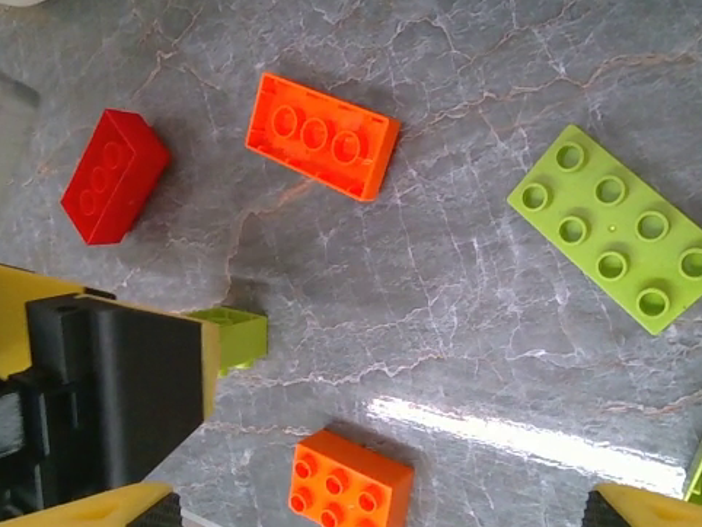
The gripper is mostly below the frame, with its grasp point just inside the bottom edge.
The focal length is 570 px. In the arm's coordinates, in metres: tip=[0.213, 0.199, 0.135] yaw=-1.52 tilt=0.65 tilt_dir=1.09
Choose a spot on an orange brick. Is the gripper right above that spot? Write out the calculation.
Orange brick: pixel (351, 491)
Where the gripper would land: (574, 356)
Error right in the picture ≈ -0.079 m
Error up in the picture ≈ -0.062 m
Picture right, in the arm's axes = (cos(yaw), sin(yaw)) = (cos(-1.52), sin(-1.52)) = (0.051, -0.999)
Picture up, in the arm's axes = (-sin(yaw), cos(yaw)) = (0.999, 0.051)
Move = error right * picture right + error up * picture up = -0.079 * (0.051, -0.999) + (-0.062) * (0.999, 0.051) = (-0.066, 0.076) m
New position = tip + move = (0.213, 0.199) + (-0.066, 0.076) = (0.147, 0.275) m
Distance to move = sqrt((-0.066)^2 + 0.076^2) = 0.101 m
Lined up (within 0.02 m)? 0.101 >= 0.02, so no
